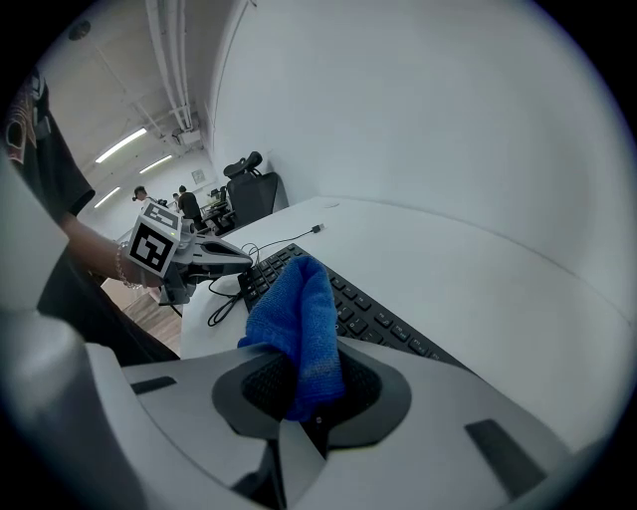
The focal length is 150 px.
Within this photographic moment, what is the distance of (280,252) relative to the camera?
0.863 feet

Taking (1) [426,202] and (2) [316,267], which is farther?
(1) [426,202]

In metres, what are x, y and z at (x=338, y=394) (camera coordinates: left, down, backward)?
(-0.011, 0.073, -0.064)

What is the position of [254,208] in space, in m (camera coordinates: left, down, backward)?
(0.425, -0.337, -0.936)

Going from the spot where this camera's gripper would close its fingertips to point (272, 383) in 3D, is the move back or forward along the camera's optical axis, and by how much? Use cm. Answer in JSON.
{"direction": "back", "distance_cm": 3.9}

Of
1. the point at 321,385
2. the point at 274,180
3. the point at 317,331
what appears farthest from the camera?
the point at 274,180

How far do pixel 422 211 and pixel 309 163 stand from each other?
18.47 inches

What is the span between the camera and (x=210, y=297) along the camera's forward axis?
0.761ft

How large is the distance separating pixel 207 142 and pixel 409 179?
3906mm

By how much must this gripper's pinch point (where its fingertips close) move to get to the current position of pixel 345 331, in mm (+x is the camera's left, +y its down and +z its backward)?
(-34, 16, -27)

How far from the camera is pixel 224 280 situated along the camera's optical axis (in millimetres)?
261

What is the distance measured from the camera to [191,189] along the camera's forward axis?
10.303 ft

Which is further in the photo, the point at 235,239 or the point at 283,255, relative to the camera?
the point at 235,239

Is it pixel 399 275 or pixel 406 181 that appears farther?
pixel 406 181

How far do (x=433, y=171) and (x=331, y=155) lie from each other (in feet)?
1.074

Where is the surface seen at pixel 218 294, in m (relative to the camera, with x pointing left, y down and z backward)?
(0.172, 0.061, -0.230)

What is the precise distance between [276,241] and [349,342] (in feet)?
0.981

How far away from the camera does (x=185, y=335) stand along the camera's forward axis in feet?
0.563

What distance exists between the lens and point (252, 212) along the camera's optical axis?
95.6cm

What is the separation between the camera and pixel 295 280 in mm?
110

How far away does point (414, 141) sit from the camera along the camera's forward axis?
0.249m

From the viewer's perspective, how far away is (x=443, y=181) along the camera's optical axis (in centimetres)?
24.6

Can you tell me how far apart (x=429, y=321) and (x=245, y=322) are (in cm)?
21.5

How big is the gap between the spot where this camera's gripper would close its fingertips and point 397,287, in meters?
0.127

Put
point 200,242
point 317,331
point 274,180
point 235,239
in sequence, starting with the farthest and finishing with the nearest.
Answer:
point 274,180
point 235,239
point 200,242
point 317,331

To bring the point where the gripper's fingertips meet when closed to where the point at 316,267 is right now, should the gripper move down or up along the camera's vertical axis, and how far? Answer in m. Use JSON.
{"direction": "up", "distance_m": 0.046}

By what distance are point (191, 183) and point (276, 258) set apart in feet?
15.759
